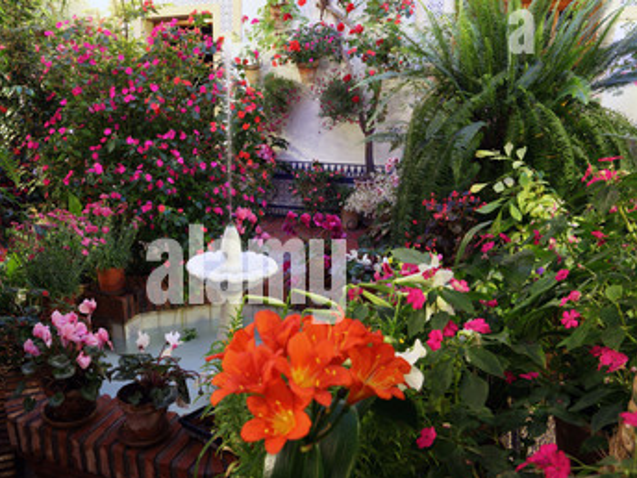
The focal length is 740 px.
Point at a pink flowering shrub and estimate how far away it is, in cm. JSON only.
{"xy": [147, 128], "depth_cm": 484.9}
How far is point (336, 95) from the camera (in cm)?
693.7
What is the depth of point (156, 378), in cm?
260.5
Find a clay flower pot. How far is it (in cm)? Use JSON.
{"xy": [69, 410], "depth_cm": 271.1}
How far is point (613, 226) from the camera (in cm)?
202.6
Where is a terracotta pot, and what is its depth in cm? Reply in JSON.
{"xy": [141, 421], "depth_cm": 256.7}
